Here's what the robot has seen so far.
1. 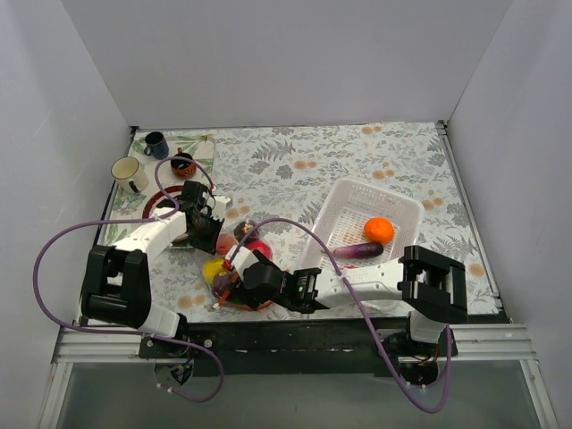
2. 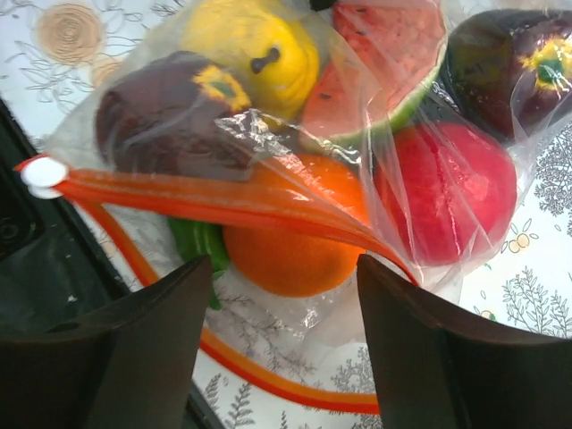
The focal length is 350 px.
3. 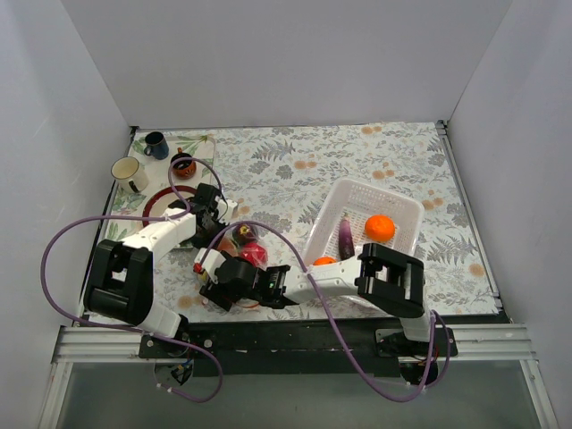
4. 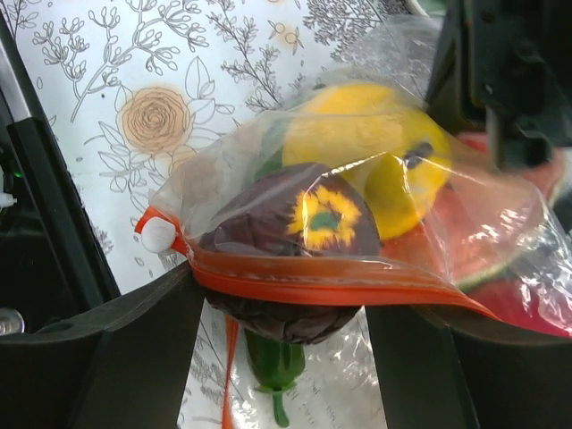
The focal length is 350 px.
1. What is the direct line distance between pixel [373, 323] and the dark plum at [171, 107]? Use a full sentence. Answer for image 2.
Taking depth into account, pixel [373, 323] and the dark plum at [171, 107] are 11 cm apart.
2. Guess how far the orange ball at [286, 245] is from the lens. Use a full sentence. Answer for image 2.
The camera is separated from the orange ball at [286, 245] by 16 cm.
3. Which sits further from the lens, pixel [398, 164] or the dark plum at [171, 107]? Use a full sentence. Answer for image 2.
In terms of distance to the camera, between the dark plum at [171, 107] and pixel [398, 164] the larger belongs to pixel [398, 164].
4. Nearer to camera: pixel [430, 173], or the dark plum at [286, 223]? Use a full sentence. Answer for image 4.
Pixel [430, 173] and the dark plum at [286, 223] differ in depth, and the closer of them is the dark plum at [286, 223].
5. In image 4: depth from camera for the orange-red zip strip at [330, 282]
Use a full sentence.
The estimated depth of the orange-red zip strip at [330, 282] from the camera is 10 cm.
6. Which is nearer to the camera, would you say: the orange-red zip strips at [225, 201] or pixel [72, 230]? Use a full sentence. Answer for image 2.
Of the orange-red zip strips at [225, 201] and pixel [72, 230], the camera is closer to the orange-red zip strips at [225, 201].
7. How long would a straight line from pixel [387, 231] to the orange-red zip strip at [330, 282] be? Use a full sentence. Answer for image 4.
A straight line from pixel [387, 231] to the orange-red zip strip at [330, 282] would be 5 cm long.
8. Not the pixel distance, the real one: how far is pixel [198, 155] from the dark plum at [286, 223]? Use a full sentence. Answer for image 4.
The straight-line distance between pixel [198, 155] and the dark plum at [286, 223] is 10 cm.
